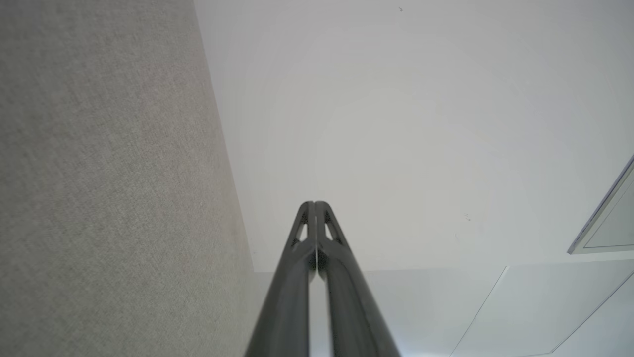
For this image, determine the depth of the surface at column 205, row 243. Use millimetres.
Approximately 305 millimetres.
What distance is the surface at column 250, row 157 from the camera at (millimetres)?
Roughly 627 millimetres from the viewpoint.
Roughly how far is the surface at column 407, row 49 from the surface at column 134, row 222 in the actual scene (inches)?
20.1 inches
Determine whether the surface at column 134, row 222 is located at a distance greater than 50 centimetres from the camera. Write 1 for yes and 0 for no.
0
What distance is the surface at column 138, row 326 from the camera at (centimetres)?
That's 19.2 centimetres.
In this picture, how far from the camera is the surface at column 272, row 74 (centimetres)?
Looks like 52.1 centimetres.
